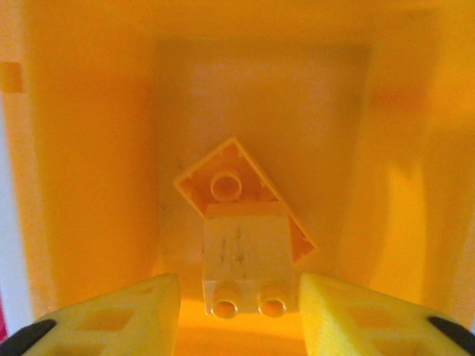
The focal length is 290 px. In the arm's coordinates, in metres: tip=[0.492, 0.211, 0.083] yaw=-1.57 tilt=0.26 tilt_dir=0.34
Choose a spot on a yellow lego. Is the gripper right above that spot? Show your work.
Yellow lego: at (245, 256)
Spot straight below the gripper: (238, 288)
Error right in the picture ≈ 0.002 m
Error up in the picture ≈ 0.008 m
Picture right, in the arm's axes = (cos(yaw), sin(yaw)) = (cos(-1.57), sin(-1.57)) = (0.001, -1.000)
Picture up, in the arm's axes = (-sin(yaw), cos(yaw)) = (1.000, 0.001)
Move = error right × picture right + error up × picture up = 0.002 × (0.001, -1.000) + 0.008 × (1.000, 0.001) = (0.008, -0.002) m
New position = tip + move = (0.492, 0.211) + (0.008, -0.002) = (0.500, 0.209) m
Length of the move = √(0.008² + (-0.002)²) = 0.008 m
Lined up (within 0.02 m)? 0.008 < 0.02, so yes
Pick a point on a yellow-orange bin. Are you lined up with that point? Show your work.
Yellow-orange bin: at (89, 148)
Spot straight below the gripper: (238, 288)
Error right in the picture ≈ -0.051 m
Error up in the picture ≈ 0.044 m
Picture right, in the arm's axes = (cos(yaw), sin(yaw)) = (cos(-1.57), sin(-1.57)) = (0.001, -1.000)
Picture up, in the arm's axes = (-sin(yaw), cos(yaw)) = (1.000, 0.001)
Move = error right × picture right + error up × picture up = -0.051 × (0.001, -1.000) + 0.044 × (1.000, 0.001) = (0.044, 0.051) m
New position = tip + move = (0.492, 0.211) + (0.044, 0.051) = (0.536, 0.262) m
Length of the move = √(0.044² + 0.051²) = 0.067 m
Lined up (within 0.02 m)? 0.067 ≥ 0.02, so no
